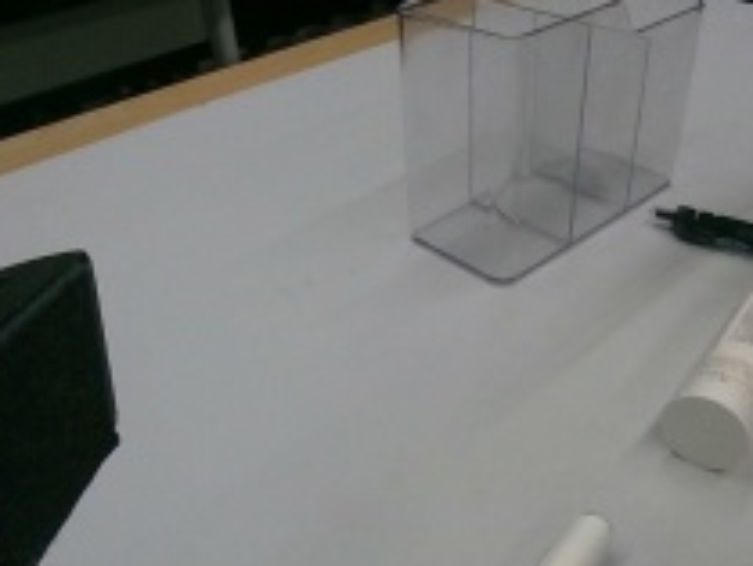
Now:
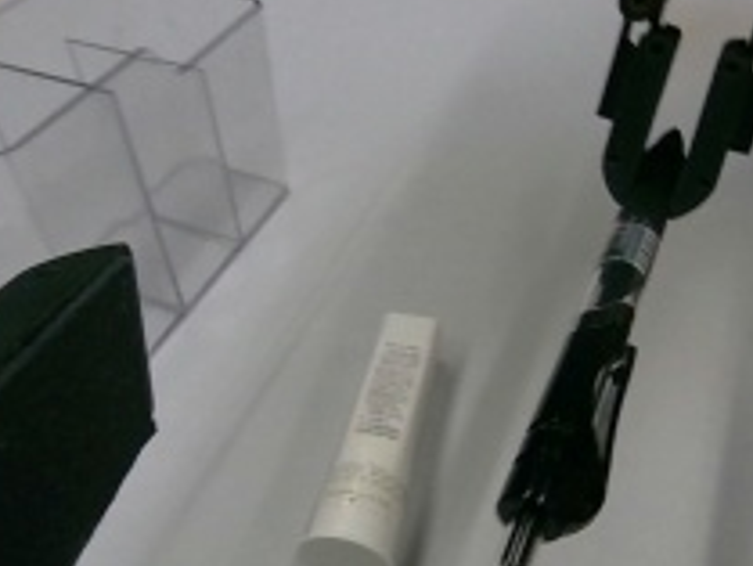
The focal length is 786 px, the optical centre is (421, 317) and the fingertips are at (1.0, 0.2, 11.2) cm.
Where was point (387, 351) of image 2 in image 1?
out of view
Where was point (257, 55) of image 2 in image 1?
[689, 47]
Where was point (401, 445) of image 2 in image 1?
out of view
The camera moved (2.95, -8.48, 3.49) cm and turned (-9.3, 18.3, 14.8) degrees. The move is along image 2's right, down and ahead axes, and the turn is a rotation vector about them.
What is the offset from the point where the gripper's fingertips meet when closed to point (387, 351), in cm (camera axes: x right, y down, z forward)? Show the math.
In image 1: out of view, so can't triangulate
Depth by eye ~ 25.6 cm
Right of the camera = (x - centre x) * depth / focal length = (387 - 421) * 25.6 / 786 = -1.1 cm
Down from the camera = (y - centre y) * depth / focal length = (351 - 317) * 25.6 / 786 = 1.1 cm
Offset = (right, down, depth) - fingertips = (-1.1, 1.1, 25.6) - (1.0, 0.2, 11.2) = (-2.1, 0.9, 14.4) cm
Would the fingertips close on that exact spot? no
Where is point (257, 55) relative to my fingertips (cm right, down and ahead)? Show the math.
In image 1: (689, 47)
Lens distortion: small
With the camera's turn undone = (689, 47) rotated by (9.3, -18.3, -14.8) degrees = (344, -120)
Disparity in y = -120 - 55 = -175 px
Pixels from centre = -120 - 317 = -437 px
Depth = (focal length * move down - pixels from centre * move ahead) / disparity = (786 * (-8.48) - (-437) * 3.49) / (-175) = (-6665.28 - (-1525.13)) / (-175) = -5140.15 / (-175) = 29.4 cm
Right of the camera = (x - centre x) * depth / focal length = (257 - 421) * 29.4 / 786 = -6.1 cm
Down from the camera = (y - centre y) * depth / focal length = (55 - 317) * 29.4 / 786 = -9.8 cm
Offset = (right, down, depth) - fingertips = (-6.1, -9.8, 29.4) - (1.0, 0.2, 11.2) = (-7.1, -10.0, 18.2) cm
Would the fingertips close on that exact spot? no
